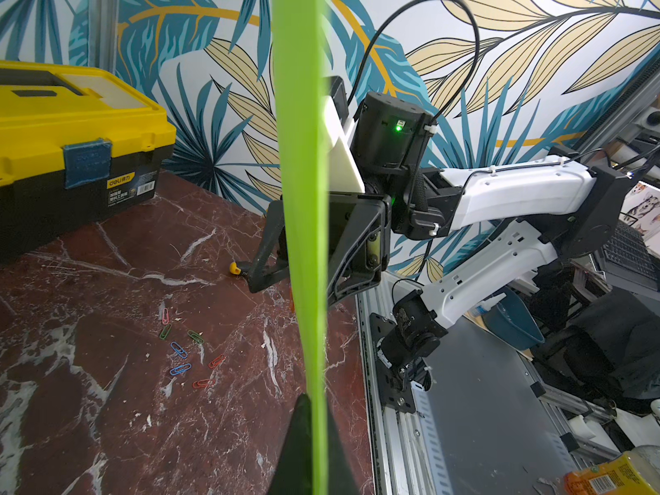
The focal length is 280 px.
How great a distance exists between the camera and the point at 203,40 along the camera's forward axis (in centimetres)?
55.8

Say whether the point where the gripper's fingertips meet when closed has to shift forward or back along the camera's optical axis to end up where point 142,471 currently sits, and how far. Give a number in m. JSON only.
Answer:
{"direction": "forward", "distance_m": 0.181}

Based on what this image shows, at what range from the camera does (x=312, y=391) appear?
0.080 meters

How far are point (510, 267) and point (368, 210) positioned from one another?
33.4 centimetres

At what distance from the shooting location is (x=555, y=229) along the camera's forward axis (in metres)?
0.409

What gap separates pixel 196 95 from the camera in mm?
611

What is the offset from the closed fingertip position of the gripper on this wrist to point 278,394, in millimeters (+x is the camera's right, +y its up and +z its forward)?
(-72, -156, 317)

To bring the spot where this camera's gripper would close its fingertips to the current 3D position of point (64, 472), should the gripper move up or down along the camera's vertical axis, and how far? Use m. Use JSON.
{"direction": "down", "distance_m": 0.151}

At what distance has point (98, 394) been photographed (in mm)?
300

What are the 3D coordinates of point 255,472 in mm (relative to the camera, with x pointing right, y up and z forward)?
(-91, -254, 329)

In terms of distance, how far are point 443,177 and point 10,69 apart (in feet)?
1.906

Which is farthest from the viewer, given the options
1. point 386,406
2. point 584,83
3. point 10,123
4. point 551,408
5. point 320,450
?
point 551,408

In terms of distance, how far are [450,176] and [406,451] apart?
0.402 metres

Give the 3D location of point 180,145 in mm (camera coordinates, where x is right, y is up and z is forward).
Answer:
(-377, 240, 670)

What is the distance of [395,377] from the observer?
21.64 inches

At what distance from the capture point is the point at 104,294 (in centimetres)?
37.9

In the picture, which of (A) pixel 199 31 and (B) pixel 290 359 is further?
(A) pixel 199 31

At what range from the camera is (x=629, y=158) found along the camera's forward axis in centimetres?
64.5

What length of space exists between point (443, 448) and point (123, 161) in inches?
27.52

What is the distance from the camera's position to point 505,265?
1.454 ft

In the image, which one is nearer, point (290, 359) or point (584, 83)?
point (290, 359)

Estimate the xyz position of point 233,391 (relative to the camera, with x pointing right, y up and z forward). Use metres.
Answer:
(-0.136, -0.189, 0.381)

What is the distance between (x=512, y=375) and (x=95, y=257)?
97.1 centimetres

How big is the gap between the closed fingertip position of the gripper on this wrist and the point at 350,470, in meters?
0.033

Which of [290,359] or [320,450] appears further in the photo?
[290,359]

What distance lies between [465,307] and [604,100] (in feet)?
1.782

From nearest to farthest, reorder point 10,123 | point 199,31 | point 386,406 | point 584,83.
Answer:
point 10,123, point 386,406, point 199,31, point 584,83
